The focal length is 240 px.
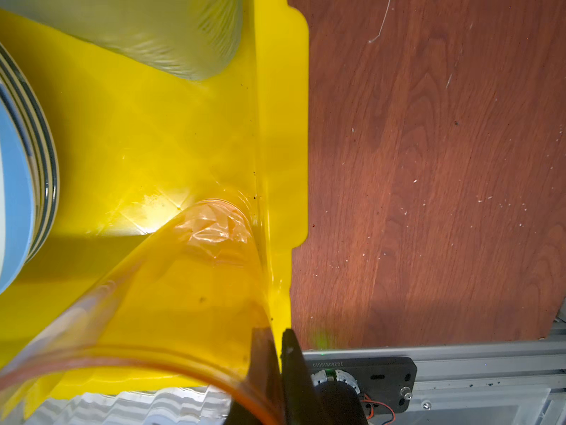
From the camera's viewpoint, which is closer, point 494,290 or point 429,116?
point 429,116

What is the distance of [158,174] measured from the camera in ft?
0.610

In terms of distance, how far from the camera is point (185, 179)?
189 mm

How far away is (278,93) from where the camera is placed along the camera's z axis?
0.301ft

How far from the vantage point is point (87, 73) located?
0.161 metres

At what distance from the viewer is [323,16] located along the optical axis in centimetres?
16.8

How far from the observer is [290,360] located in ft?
0.249

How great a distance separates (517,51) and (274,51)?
221mm

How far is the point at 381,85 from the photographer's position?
0.613 ft

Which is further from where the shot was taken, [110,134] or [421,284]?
[421,284]

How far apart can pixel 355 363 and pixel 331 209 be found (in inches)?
6.52

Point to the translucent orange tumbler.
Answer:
(176, 294)

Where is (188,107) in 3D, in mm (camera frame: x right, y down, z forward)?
(-71, -74, 174)

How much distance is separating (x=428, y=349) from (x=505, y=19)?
0.297 m

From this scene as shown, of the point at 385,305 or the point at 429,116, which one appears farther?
the point at 385,305

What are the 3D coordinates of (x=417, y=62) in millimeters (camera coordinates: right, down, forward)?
(103, -108, 185)

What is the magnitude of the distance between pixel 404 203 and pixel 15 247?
0.293 meters

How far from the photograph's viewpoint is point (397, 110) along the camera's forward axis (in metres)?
0.194
